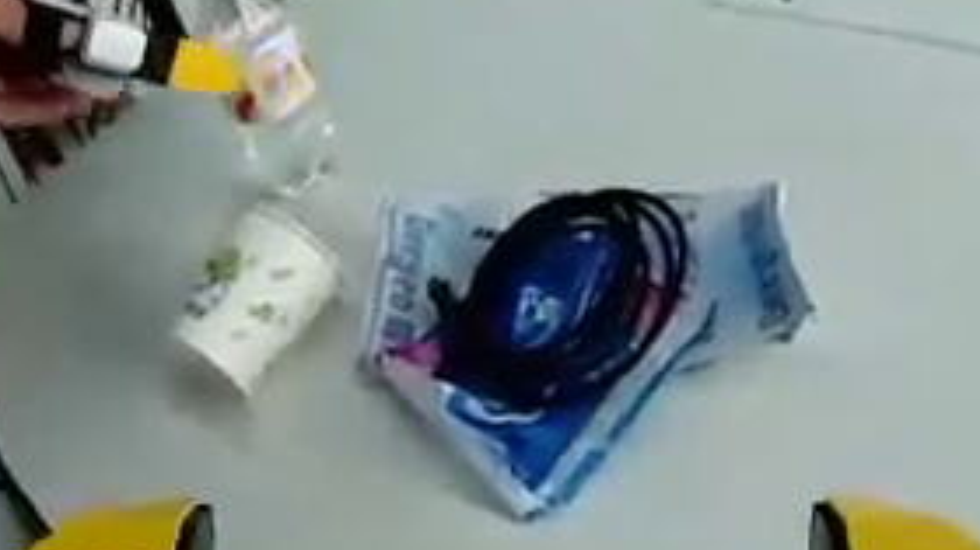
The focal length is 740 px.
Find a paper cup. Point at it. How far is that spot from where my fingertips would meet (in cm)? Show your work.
Where the fingertips would meet: pixel (553, 481), depth ≈ 12.8 cm
Paper cup: pixel (271, 275), depth ≈ 34.3 cm
Ahead = object depth - fingertip depth = 34.3 - 12.8 = 21.5 cm
Right of the fingertips ≈ -11.7 cm
Down from the fingertips ≈ -0.9 cm
Distance = sqrt(ahead^2 + right^2 + down^2) = sqrt(21.5^2 + (-11.7)^2 + (-0.9)^2) = 24.5 cm
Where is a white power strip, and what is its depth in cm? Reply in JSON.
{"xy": [831, 8], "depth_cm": 52.3}
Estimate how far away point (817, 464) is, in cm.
26.1
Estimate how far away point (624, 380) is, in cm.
29.4
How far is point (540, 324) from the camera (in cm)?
32.5
